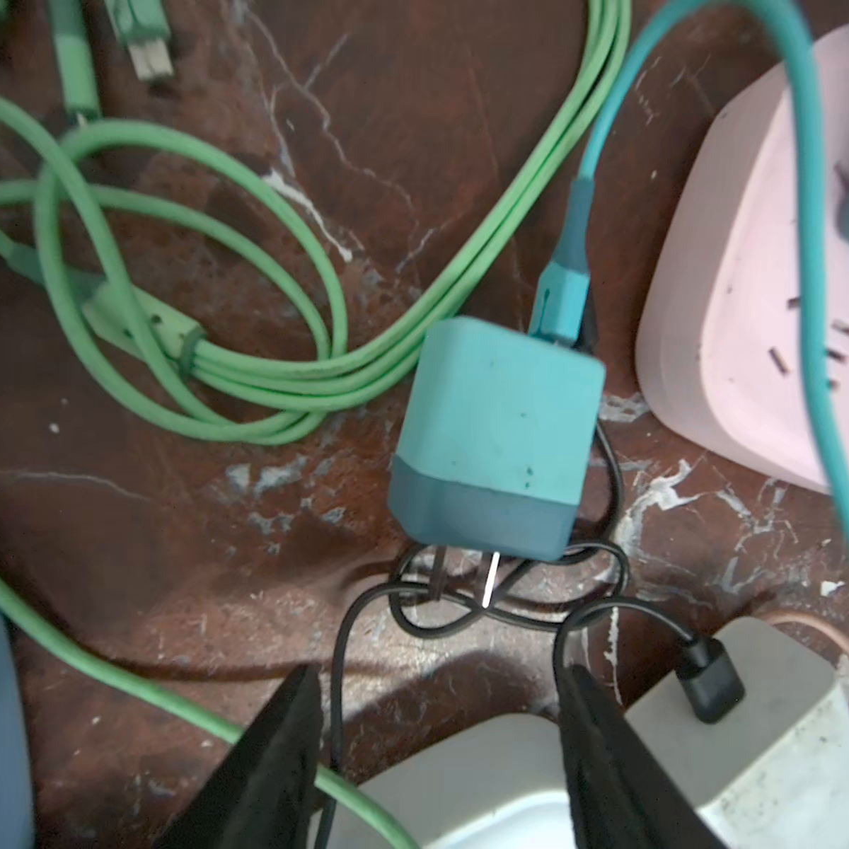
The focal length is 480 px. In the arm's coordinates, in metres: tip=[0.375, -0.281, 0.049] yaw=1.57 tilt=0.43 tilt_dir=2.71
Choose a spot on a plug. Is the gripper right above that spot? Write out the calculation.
Plug: at (706, 670)
Spot straight below the gripper: (411, 612)
Gap right in the picture ≈ 0.075 m
Gap up in the picture ≈ -0.013 m
Picture right, in the arm's axes = (cos(yaw), sin(yaw)) = (cos(1.57), sin(1.57)) = (0.001, 1.000)
Picture up, in the arm's axes = (-sin(yaw), cos(yaw)) = (-1.000, 0.001)
Move = gap right · picture right + gap up · picture up = 0.075 · (0.001, 1.000) + (-0.013) · (-1.000, 0.001) = (0.013, 0.075) m
Goal = tip + move = (0.375, -0.281) + (0.013, 0.075) = (0.388, -0.206) m
Length of the move = √(0.013² + 0.075²) = 0.076 m
Lined up (within 0.02 m)? 0.076 ≥ 0.02, so no
